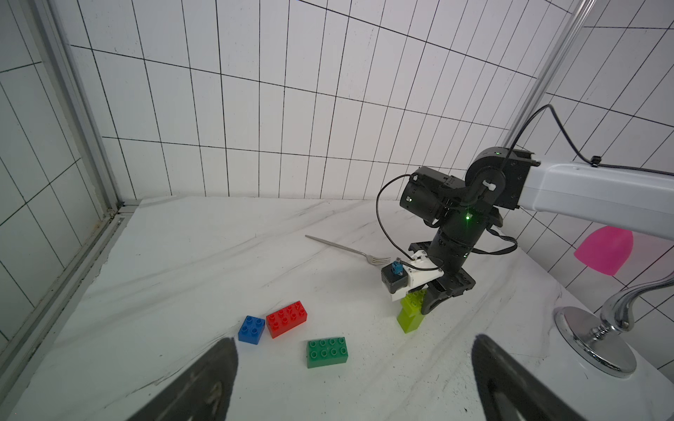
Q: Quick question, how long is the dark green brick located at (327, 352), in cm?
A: 6.4
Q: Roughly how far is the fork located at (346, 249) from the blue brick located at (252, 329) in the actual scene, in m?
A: 0.269
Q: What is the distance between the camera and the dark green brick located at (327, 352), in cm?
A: 36.8
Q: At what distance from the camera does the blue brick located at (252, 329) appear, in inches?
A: 14.4
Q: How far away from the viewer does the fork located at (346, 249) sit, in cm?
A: 57.5
